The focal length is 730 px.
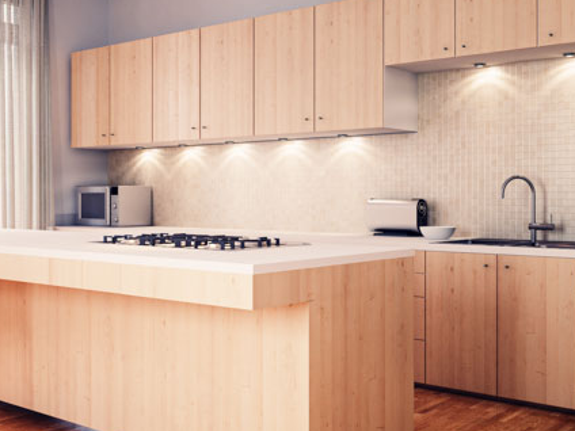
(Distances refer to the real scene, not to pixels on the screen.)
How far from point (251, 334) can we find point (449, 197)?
2194 millimetres

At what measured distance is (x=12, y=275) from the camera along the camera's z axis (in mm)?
2974

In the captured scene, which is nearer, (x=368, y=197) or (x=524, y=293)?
(x=524, y=293)

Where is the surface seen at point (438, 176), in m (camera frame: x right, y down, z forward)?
(0.93, -0.24, 4.44)

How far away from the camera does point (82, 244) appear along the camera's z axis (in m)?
3.09

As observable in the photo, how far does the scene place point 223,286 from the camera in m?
2.22

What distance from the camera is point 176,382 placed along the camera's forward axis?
9.34 feet

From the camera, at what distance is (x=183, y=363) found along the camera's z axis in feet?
9.25

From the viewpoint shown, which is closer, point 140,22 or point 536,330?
point 536,330

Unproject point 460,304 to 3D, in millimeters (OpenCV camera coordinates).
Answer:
(904, 461, 3827)

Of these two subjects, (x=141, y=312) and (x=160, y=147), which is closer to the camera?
(x=141, y=312)

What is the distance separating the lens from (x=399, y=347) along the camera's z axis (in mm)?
2786

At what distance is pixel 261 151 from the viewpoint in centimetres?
541

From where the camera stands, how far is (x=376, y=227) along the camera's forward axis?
4.49 metres

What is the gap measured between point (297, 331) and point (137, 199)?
3843mm

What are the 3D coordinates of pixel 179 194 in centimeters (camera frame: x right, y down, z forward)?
(-86, -17, 597)

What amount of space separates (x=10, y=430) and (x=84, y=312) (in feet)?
2.28

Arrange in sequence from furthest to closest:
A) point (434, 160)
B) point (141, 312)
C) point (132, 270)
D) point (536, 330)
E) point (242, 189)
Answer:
point (242, 189) > point (434, 160) > point (536, 330) > point (141, 312) > point (132, 270)

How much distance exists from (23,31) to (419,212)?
3.53 meters

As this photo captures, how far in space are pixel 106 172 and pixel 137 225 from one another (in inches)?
33.4

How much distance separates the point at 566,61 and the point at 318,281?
92.1 inches

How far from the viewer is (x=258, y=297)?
7.09 feet

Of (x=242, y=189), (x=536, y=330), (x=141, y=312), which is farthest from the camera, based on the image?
(x=242, y=189)
